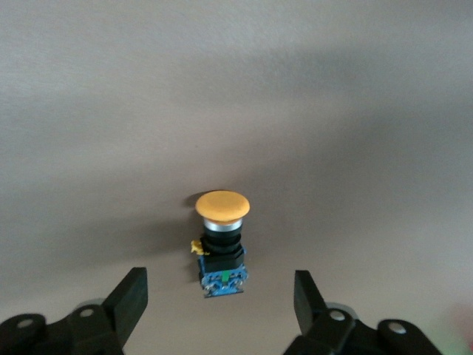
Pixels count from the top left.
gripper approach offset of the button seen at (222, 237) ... 45 millimeters
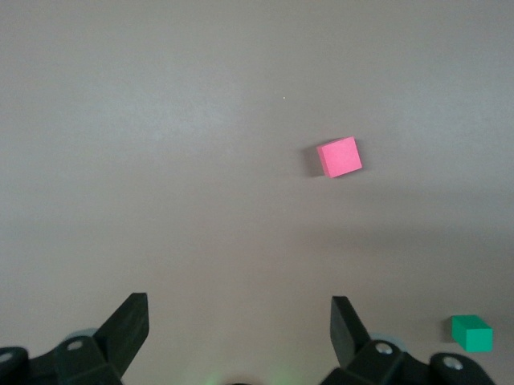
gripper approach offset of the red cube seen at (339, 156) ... 401 millimeters
